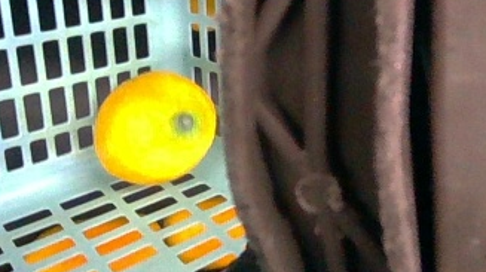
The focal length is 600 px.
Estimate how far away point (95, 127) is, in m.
0.326
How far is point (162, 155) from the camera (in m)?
0.322
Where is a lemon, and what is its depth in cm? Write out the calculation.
Location: (155, 130)
Edges: (156, 72), (156, 182)
Apparent span = 182 − 72 = 110 px
Real span ≈ 6.1 cm
Depth = focal length × real span ÷ apparent span = 600 × 6.1 ÷ 110 = 33.3 cm
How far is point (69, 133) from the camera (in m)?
0.342
